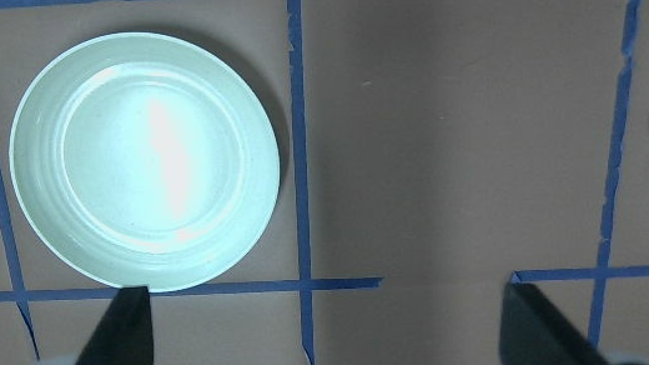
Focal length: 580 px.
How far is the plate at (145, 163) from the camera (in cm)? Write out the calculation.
Actual size ≈ 19.8 cm
Edges: (9, 143), (280, 179)
Size in the image = √((280 − 9)² + (179 − 143)²) = 273 px
Depth = focal length × actual size / size in the image = 580 × 19.8 / 273 = 42.1 cm
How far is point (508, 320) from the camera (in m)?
0.14
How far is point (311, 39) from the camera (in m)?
0.42
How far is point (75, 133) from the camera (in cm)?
43.6
